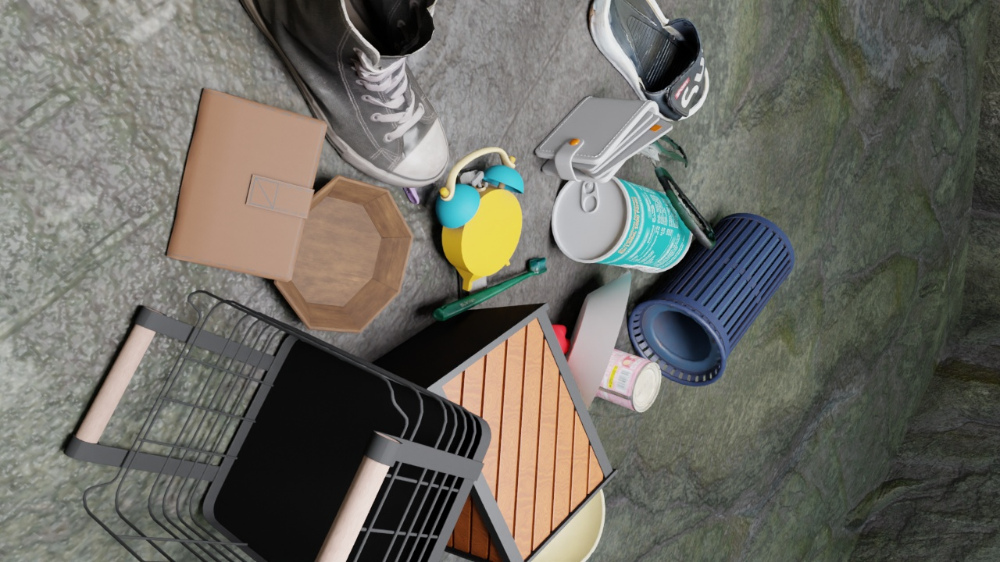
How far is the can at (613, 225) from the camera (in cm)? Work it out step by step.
Edge pixels: (551, 214), (692, 234)
Physical size ≈ 16.3 cm
Apparent size = √((692 - 551)² + (234 - 214)²) = 142 px
Focal length ≈ 720 px
Distance from the camera = focal length · physical size / apparent size = 720 · 16.3 / 142 = 82.6 cm
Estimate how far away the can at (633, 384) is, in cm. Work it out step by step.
Edge pixels: (605, 372), (658, 392)
Physical size ≈ 7.3 cm
Apparent size = √((658 - 605)² + (392 - 372)²) = 57 px
Distance from the camera = focal length · physical size / apparent size = 720 · 7.3 / 57 = 92.2 cm
